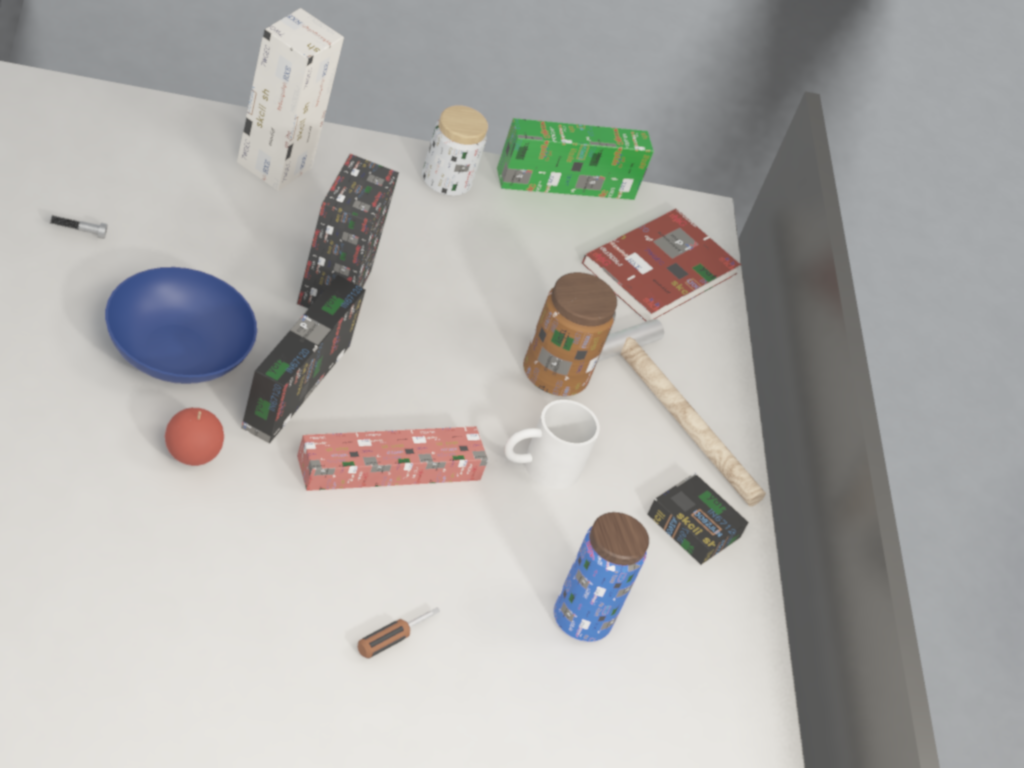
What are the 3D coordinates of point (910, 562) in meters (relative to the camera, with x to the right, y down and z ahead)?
(0.711, 0.319, 3.695)

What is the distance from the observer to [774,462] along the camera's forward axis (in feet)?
8.27

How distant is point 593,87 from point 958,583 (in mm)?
1367

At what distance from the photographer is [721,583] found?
2295 mm

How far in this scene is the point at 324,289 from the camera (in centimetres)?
239.2

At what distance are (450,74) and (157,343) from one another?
82.50 inches

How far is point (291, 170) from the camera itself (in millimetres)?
2541

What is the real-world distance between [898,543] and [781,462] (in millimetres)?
367

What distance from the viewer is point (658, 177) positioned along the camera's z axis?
4.25 meters

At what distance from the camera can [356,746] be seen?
2.03 metres

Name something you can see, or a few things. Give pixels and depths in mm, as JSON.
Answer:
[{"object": "box", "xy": [302, 359], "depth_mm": 2232}, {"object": "mug", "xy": [557, 444], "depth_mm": 2278}]

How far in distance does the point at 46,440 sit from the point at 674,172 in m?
2.30

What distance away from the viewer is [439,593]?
2.19 metres

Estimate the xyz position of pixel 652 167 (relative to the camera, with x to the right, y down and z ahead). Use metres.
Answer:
(0.290, -0.446, 4.270)

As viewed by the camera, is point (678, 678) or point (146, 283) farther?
point (146, 283)

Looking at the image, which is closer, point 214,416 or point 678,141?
point 214,416

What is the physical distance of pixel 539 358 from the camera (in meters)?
2.40

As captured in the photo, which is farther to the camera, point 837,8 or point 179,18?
point 837,8
